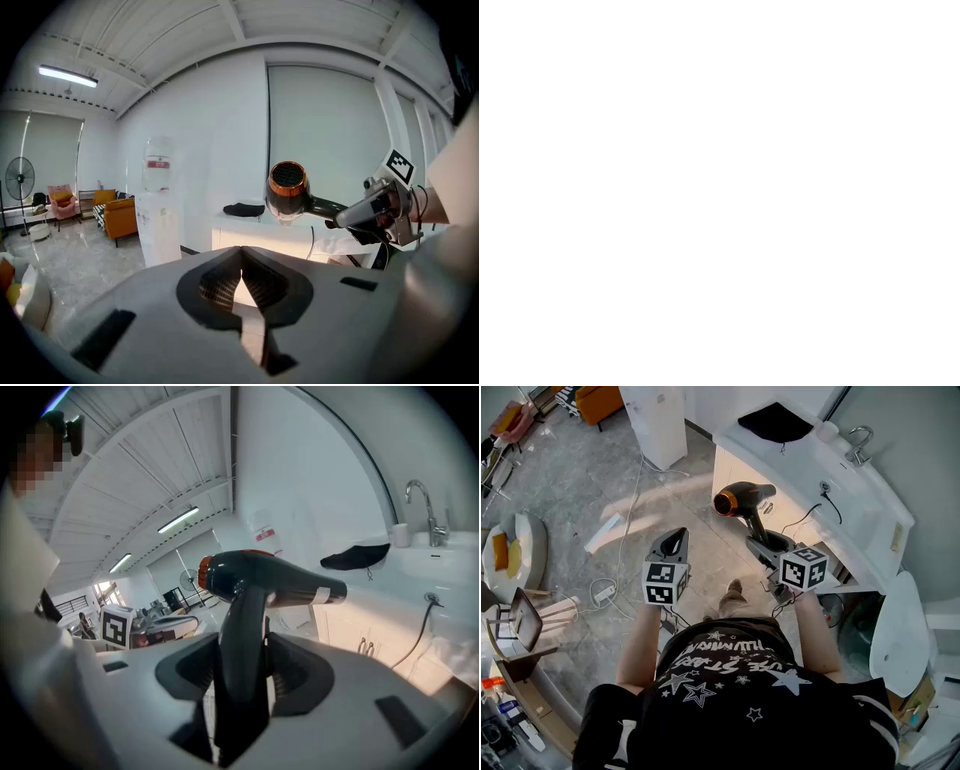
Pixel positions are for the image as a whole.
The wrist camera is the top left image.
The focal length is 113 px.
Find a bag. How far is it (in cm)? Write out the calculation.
Position in the image: (243, 210)
Opposite edges: (225, 205), (263, 213)
Apparent size = sqrt((263 - 225)^2 + (213 - 205)^2) = 39 px
True size: about 27.2 cm
Distance = focal length * true size / apparent size = 113 * 27.2 / 39 = 78.8 cm
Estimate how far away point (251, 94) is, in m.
0.98
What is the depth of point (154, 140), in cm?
72.8
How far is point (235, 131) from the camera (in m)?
1.03
